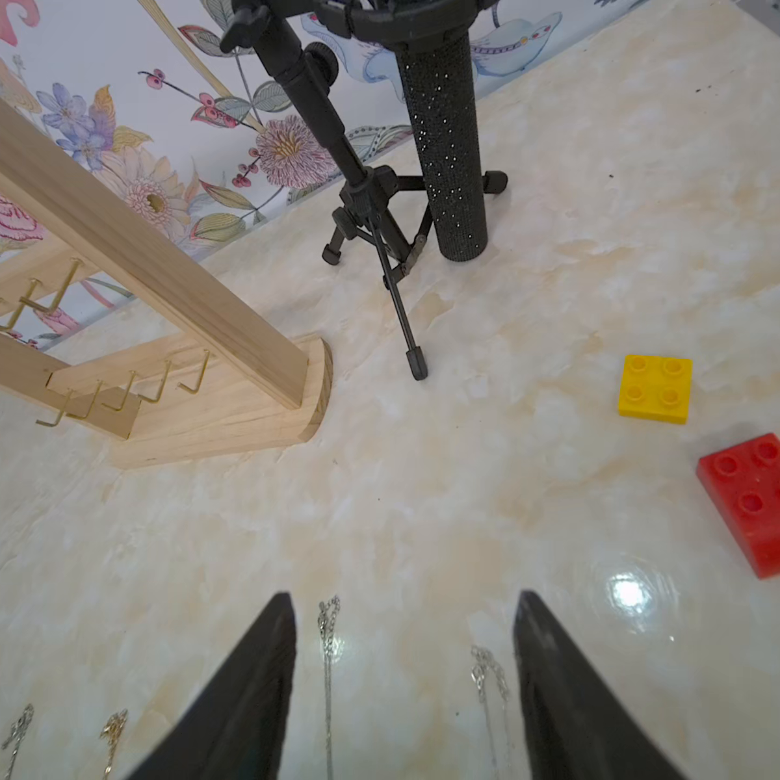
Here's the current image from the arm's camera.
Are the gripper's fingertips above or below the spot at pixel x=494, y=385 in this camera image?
Below
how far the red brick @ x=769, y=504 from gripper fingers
About 180 mm
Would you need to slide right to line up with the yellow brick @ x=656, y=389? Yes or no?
Yes
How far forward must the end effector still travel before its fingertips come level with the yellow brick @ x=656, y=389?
About 144 mm
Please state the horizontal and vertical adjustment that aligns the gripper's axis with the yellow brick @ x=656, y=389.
134 mm to the right / 23 mm down
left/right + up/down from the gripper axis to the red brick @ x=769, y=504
155 mm to the right / 41 mm down
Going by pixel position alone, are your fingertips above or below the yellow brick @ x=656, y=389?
Below
